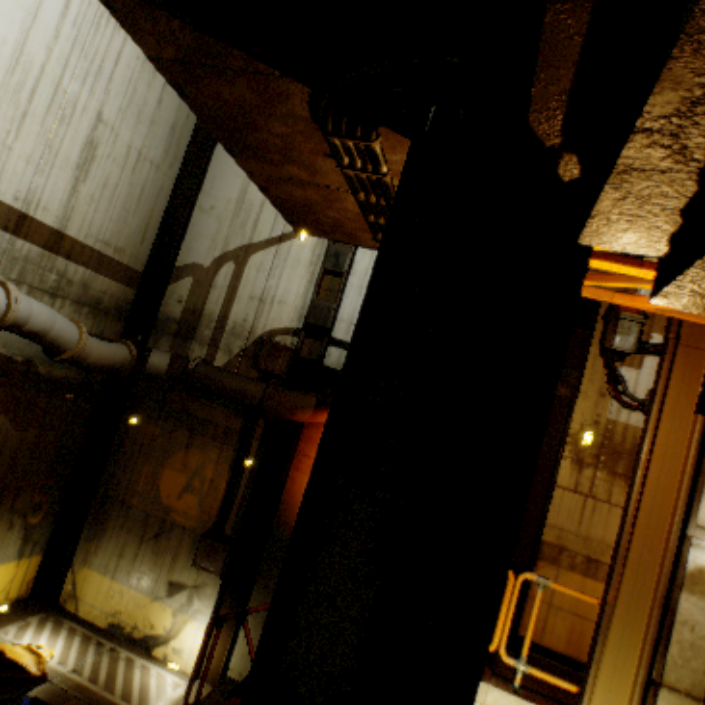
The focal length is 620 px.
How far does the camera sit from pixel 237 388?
401 inches

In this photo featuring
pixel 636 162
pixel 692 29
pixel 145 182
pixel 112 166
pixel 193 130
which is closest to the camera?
pixel 692 29

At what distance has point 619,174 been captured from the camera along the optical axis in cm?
256

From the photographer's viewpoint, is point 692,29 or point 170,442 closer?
point 692,29

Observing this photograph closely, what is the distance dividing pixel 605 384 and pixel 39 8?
969 centimetres

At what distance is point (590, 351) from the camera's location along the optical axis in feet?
32.9

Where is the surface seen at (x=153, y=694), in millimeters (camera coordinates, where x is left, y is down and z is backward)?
(3064, 5108, -9480)

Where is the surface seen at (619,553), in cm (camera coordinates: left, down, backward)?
(-275, 207, -701)

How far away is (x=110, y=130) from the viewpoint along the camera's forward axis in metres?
9.40

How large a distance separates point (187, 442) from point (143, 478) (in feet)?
3.53

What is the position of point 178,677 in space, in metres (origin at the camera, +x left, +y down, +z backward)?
(2.90, 5.22, -10.23)

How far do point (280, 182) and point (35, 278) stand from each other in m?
4.87

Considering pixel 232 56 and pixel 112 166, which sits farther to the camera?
pixel 112 166

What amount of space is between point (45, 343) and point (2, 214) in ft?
6.19

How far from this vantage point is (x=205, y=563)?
1048 centimetres

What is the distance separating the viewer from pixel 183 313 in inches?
449

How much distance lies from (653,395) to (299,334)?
225 inches

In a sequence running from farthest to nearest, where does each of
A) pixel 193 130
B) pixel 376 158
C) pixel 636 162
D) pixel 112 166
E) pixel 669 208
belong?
1. pixel 193 130
2. pixel 112 166
3. pixel 376 158
4. pixel 669 208
5. pixel 636 162

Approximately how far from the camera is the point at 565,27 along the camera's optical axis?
83.3 inches

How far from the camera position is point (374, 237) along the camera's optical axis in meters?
7.24

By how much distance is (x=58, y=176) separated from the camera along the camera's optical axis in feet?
28.3

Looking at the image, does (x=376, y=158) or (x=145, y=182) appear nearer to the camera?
(x=376, y=158)

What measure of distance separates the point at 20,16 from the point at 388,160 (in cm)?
577
